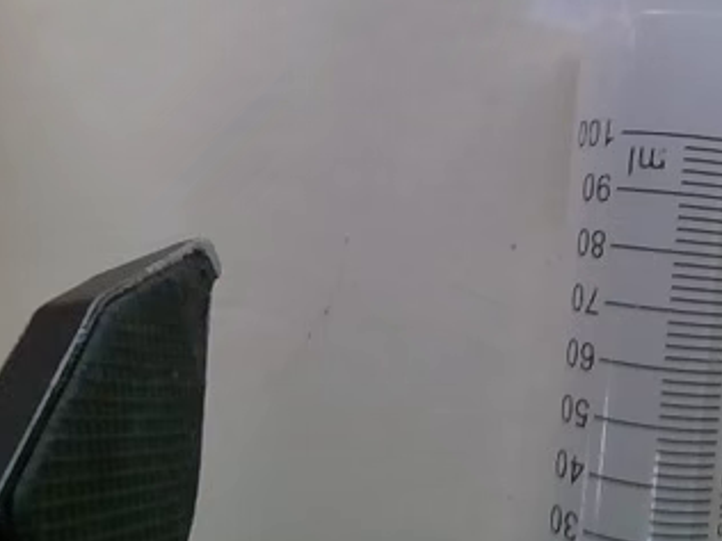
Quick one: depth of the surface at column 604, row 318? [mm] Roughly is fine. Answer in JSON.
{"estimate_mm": 128}
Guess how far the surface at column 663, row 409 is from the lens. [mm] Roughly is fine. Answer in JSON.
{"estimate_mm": 124}
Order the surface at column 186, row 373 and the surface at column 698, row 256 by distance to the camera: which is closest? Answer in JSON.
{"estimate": "surface at column 186, row 373"}
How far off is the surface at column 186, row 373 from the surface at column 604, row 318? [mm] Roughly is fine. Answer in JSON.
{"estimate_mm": 63}
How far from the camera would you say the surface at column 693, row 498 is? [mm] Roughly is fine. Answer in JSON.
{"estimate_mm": 125}
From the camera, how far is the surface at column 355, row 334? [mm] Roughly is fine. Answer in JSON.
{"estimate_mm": 158}
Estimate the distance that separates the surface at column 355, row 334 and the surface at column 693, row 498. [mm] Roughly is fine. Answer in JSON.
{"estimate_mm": 61}
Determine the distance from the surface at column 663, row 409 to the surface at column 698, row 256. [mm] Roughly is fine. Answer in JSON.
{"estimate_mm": 22}
